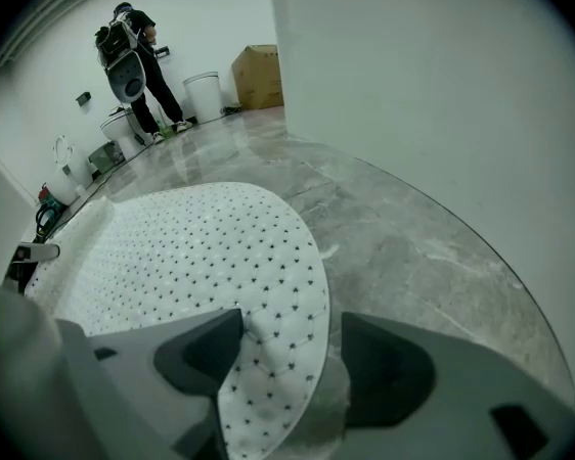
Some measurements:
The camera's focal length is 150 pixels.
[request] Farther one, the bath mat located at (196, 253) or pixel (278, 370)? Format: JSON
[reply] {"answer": "bath mat located at (196, 253)"}
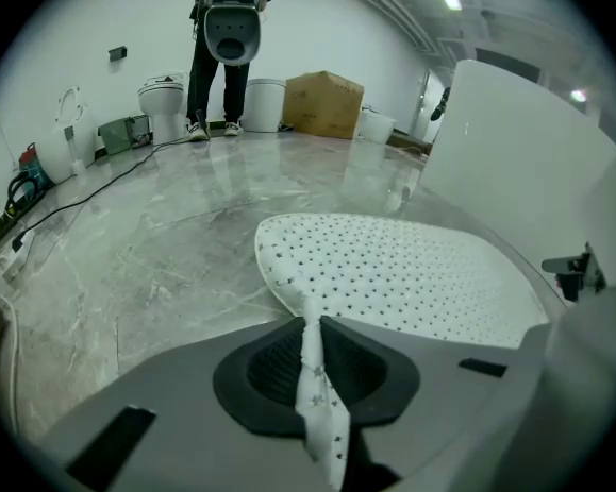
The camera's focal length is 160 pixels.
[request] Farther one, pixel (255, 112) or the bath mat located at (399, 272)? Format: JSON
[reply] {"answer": "pixel (255, 112)"}
